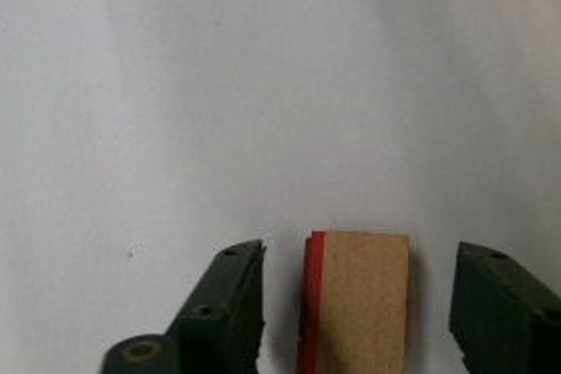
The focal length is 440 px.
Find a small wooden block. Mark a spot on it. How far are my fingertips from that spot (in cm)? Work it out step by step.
Where the fingertips would meet: at (349, 266), depth ≈ 11.2 cm
Small wooden block: at (356, 306), depth ≈ 10.2 cm
Forward = object depth - fingertip depth = 10.2 - 11.2 = -1.0 cm
Right of the fingertips ≈ 0.1 cm
Down from the fingertips ≈ 0.9 cm
Total distance = √(forward² + right² + down²) = √((-1.0)² + 0.1² + 0.9²) = 1.3 cm
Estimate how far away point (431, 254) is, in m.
0.118
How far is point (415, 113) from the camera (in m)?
0.124
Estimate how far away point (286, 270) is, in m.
0.120
